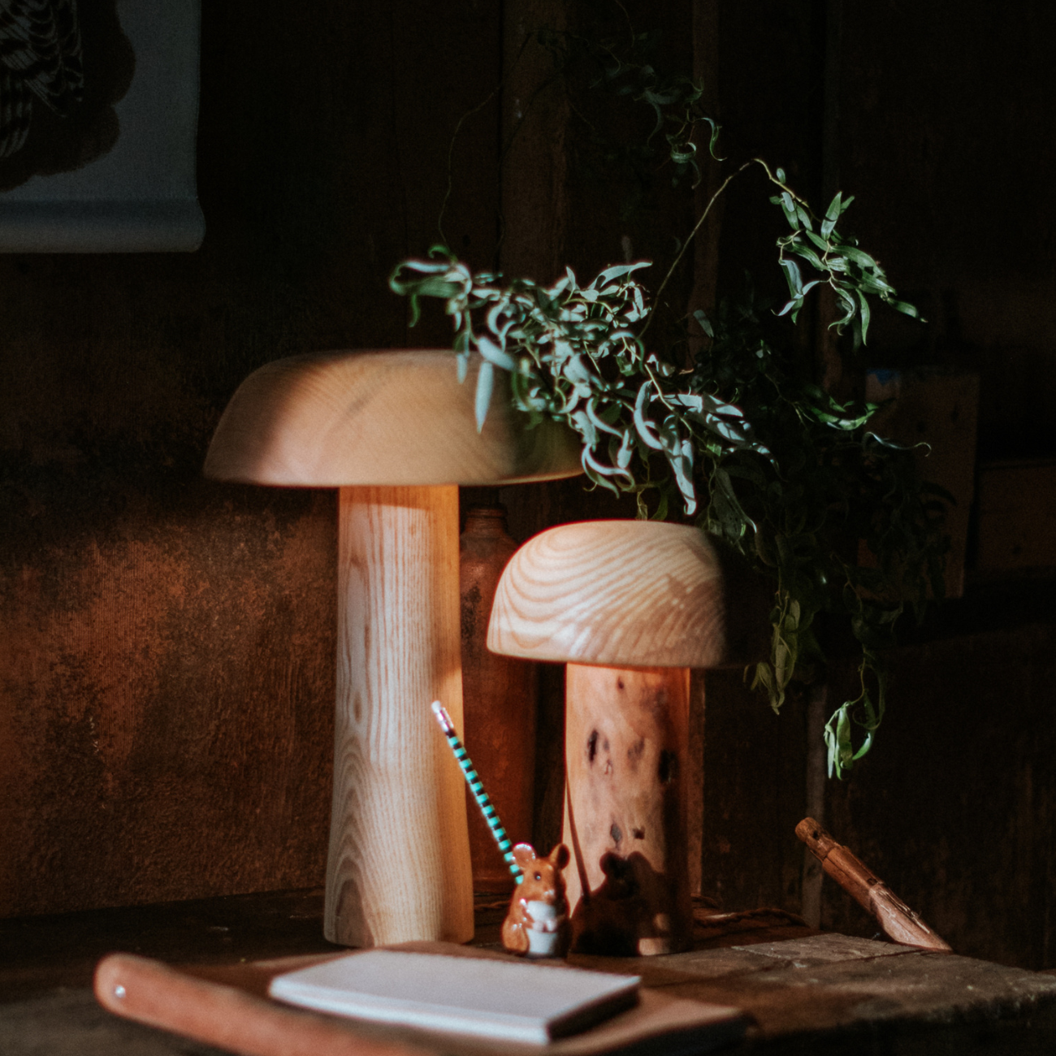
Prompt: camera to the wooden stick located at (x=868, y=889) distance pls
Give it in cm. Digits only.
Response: 159.0

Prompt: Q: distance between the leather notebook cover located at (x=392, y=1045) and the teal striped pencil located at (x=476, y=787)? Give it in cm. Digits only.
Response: 28.7

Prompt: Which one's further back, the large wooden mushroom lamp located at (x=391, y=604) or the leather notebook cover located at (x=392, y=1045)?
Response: large wooden mushroom lamp

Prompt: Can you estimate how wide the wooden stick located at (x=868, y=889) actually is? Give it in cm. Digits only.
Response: 2.1

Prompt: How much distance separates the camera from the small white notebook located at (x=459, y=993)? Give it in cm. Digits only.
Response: 127.8

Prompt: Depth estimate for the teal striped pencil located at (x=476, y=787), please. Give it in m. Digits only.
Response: 1.464

